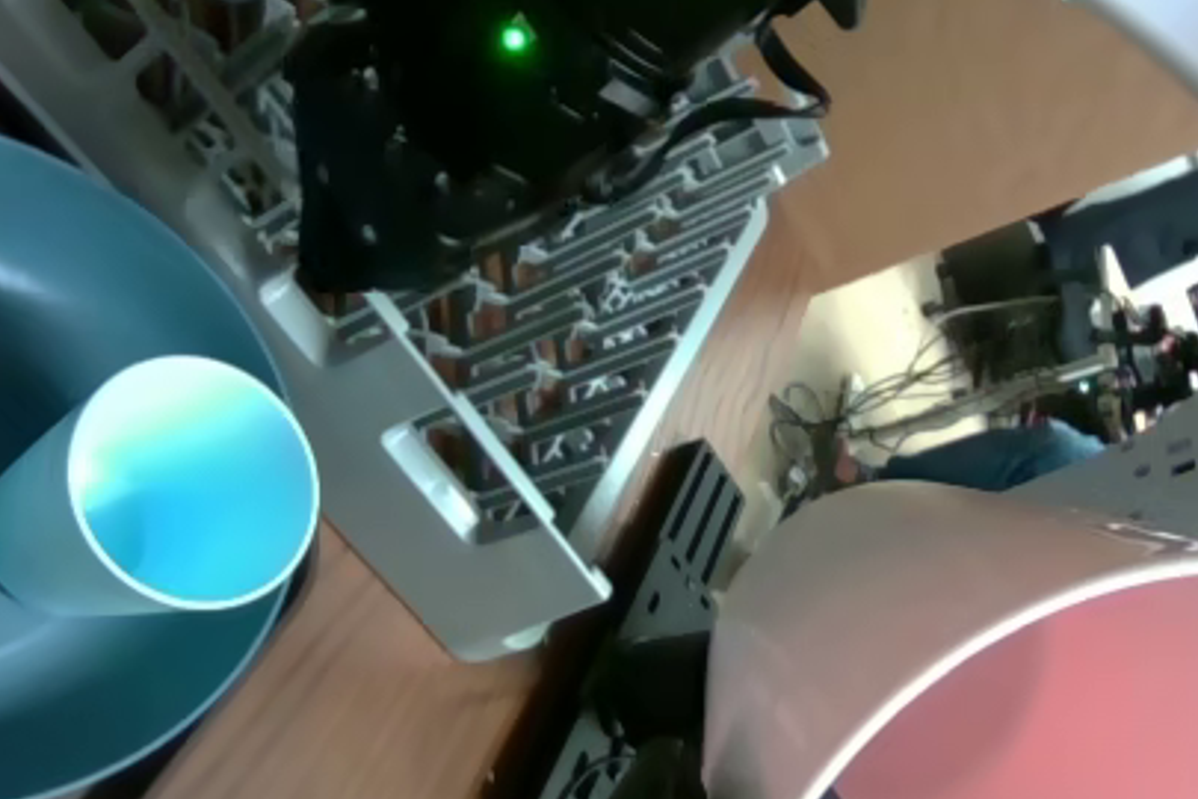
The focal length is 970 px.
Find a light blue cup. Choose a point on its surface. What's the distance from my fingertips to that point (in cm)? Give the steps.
Where the fingertips would meet: at (704, 788), depth ≈ 9.5 cm
Light blue cup: at (152, 510), depth ≈ 33.0 cm
Forward = object depth - fingertip depth = 33.0 - 9.5 = 23.5 cm
Right of the fingertips ≈ -19.3 cm
Down from the fingertips ≈ -1.2 cm
Straight-line distance = √(forward² + right² + down²) = √(23.5² + (-19.3)² + (-1.2)²) = 30.4 cm
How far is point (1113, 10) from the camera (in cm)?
21.1
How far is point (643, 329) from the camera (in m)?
0.607
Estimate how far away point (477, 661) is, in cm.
46.7
